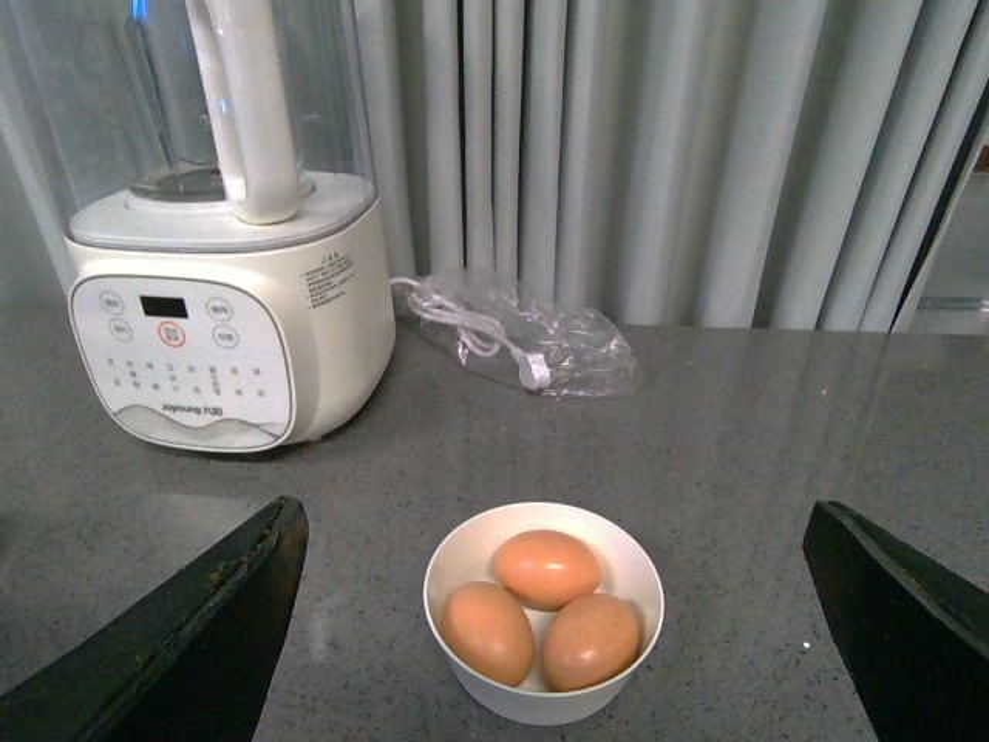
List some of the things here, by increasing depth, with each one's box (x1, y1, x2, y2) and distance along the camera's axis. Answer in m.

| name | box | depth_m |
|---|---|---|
| brown egg | [541, 594, 641, 691] | 0.283 |
| brown egg | [439, 581, 535, 686] | 0.291 |
| brown egg | [494, 530, 601, 611] | 0.320 |
| white bowl | [423, 502, 664, 725] | 0.339 |
| white blender | [32, 0, 394, 453] | 0.381 |
| white power cord | [391, 277, 552, 391] | 0.600 |
| clear plastic bag | [393, 271, 643, 397] | 0.606 |

